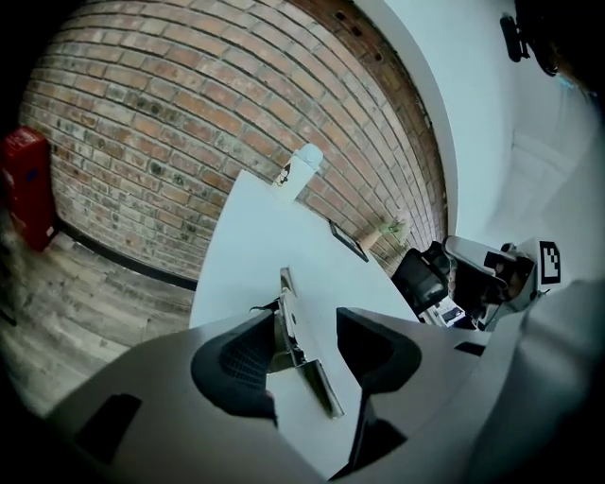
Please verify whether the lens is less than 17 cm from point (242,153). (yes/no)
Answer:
No
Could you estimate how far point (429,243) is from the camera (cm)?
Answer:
112.9 cm
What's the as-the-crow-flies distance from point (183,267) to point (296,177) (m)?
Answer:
0.688 m
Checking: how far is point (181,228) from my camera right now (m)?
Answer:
0.463 m
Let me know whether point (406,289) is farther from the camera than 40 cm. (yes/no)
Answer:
Yes
